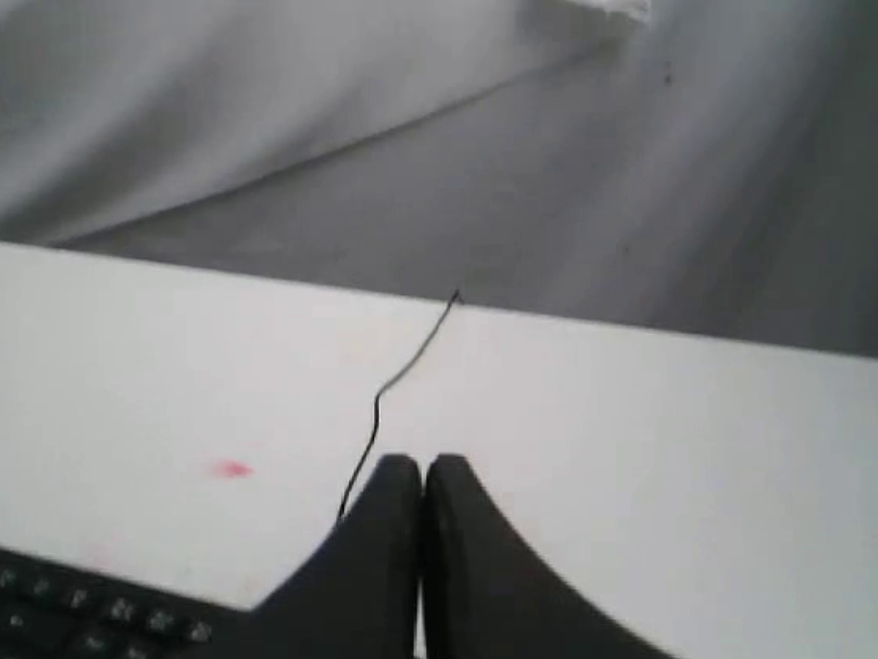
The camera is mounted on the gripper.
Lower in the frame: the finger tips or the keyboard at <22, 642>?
The keyboard at <22, 642> is lower in the frame.
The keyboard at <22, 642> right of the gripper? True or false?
False
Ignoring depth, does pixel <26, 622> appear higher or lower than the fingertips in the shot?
In the shot, pixel <26, 622> appears lower than the fingertips.
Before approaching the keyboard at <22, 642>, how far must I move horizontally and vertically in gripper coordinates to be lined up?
The gripper should go 161 mm left and 160 mm down.
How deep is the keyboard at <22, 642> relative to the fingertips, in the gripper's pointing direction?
162 mm along the approach axis.
